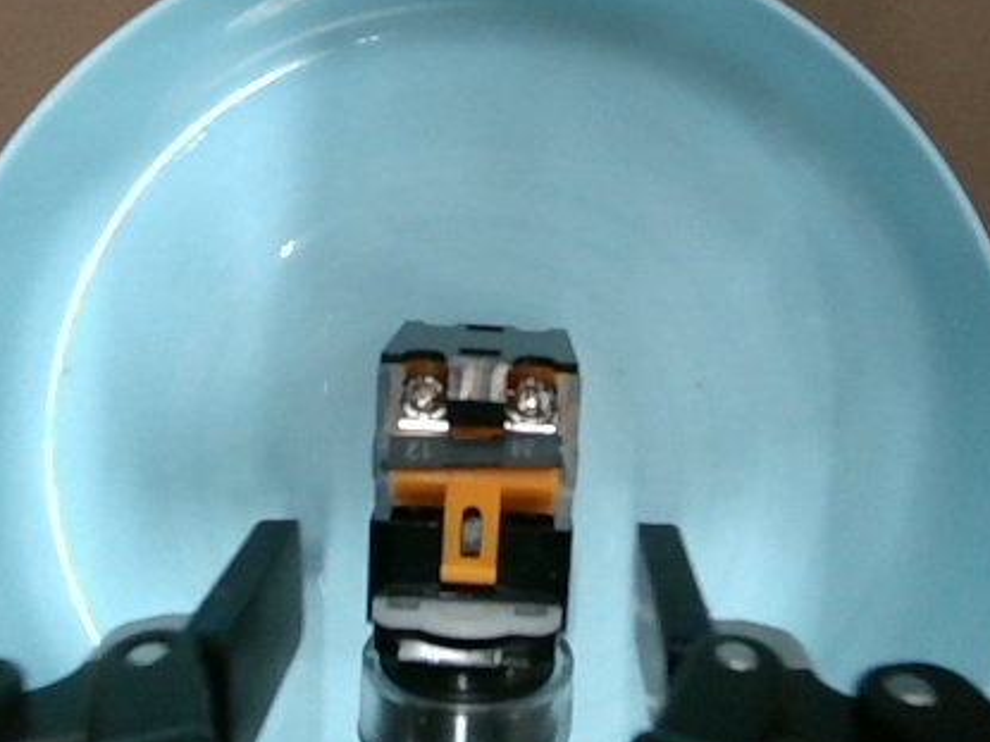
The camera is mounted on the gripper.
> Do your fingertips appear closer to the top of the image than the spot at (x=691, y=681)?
yes
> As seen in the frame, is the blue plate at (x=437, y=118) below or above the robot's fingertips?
above
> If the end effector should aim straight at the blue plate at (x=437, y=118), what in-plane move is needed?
left by 0.4 cm / up by 8.5 cm
